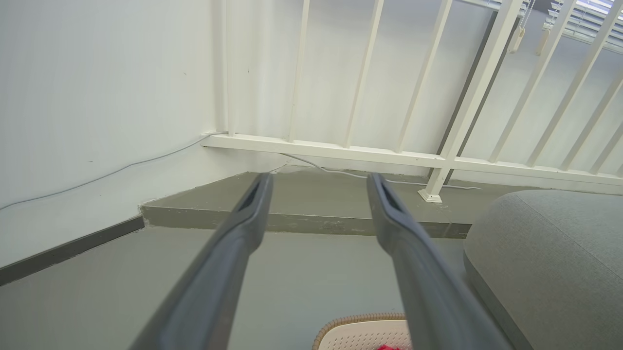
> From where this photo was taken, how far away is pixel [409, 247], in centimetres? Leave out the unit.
6.9
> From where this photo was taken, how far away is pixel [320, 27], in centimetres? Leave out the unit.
82.0
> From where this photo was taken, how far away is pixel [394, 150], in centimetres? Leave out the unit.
83.2
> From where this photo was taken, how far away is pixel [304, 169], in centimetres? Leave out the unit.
100.3
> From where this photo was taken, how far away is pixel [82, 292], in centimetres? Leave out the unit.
50.3
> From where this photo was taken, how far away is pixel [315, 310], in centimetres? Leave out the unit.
55.3
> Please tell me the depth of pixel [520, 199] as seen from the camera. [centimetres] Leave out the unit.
54.0
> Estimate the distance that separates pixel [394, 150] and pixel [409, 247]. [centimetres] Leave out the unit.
81.2
